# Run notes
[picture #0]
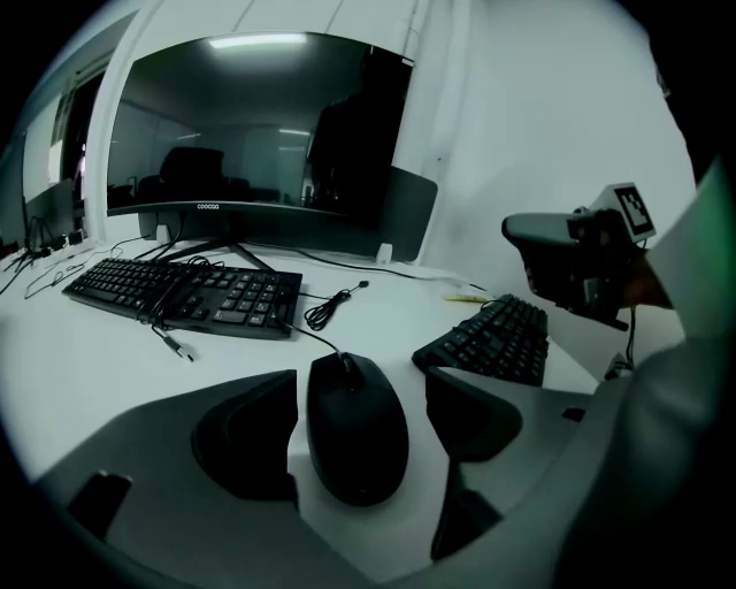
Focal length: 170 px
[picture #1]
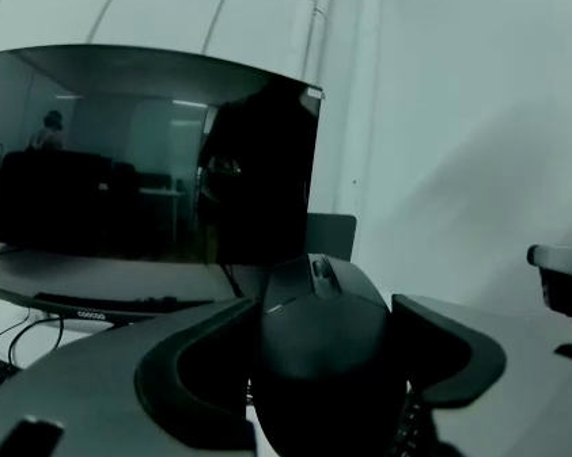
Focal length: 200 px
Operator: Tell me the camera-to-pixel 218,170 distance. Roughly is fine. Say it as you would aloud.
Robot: twenty-five centimetres
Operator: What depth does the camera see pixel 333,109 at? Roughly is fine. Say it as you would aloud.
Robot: fifty-four centimetres
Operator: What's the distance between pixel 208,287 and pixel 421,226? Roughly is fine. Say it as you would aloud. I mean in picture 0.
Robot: forty-nine centimetres
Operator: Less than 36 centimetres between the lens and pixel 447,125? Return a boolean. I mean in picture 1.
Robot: false
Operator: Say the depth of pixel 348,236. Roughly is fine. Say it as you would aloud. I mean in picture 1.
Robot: forty-eight centimetres
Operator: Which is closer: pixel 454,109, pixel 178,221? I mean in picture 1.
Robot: pixel 178,221
